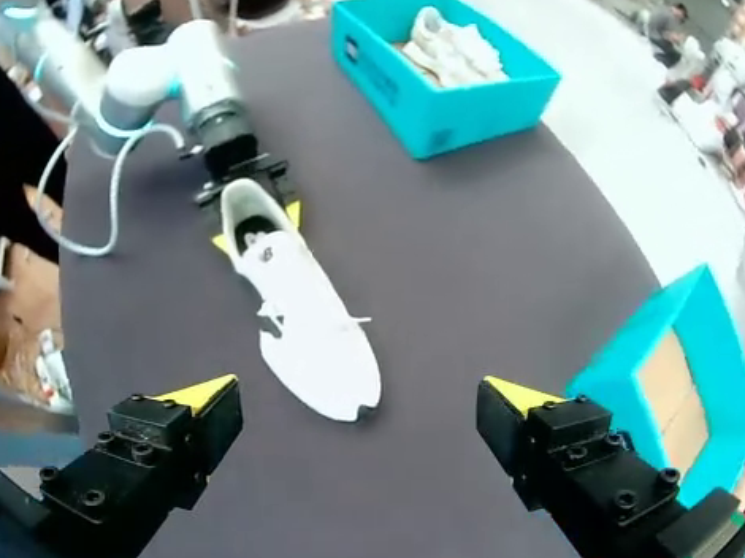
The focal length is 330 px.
Which image half, left or right, should the arm drop a lid in so it shares a side with the dark insole? Answer: Left.
Suppose a robot drags the dark insole a little to the right. Relative to the image, is that away from the centre or toward the centre? Answer: Toward the centre.
